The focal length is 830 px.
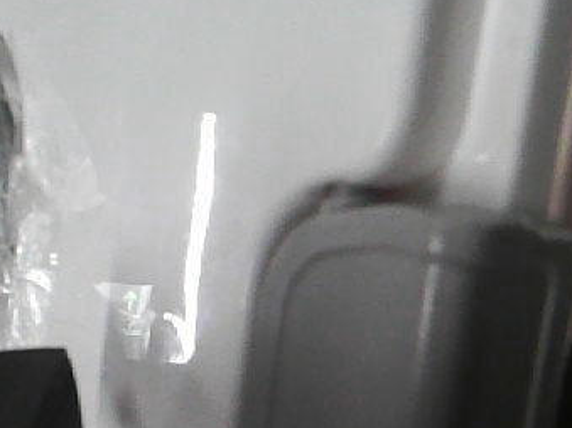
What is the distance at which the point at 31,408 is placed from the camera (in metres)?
0.094

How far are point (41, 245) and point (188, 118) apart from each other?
51 mm

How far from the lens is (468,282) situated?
8.1 cm

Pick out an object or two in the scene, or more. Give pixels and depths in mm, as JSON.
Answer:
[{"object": "matching latch", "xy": [402, 391], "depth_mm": 85}]

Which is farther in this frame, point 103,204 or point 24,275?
point 24,275

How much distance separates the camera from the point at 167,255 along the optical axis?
0.397 feet

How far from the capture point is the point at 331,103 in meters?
0.093

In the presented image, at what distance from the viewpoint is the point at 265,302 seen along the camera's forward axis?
0.101 meters

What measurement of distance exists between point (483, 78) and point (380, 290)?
2.4cm

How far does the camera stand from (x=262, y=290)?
102 mm

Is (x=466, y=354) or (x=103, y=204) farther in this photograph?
(x=103, y=204)

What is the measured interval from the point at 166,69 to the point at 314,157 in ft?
0.111

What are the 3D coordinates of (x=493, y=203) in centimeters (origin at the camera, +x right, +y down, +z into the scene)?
(2.1, -0.1, 8.6)

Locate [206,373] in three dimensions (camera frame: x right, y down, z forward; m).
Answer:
(-0.011, 0.022, 0.115)

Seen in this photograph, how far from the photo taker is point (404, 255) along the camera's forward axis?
0.084 m

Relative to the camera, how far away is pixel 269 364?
10.1 centimetres
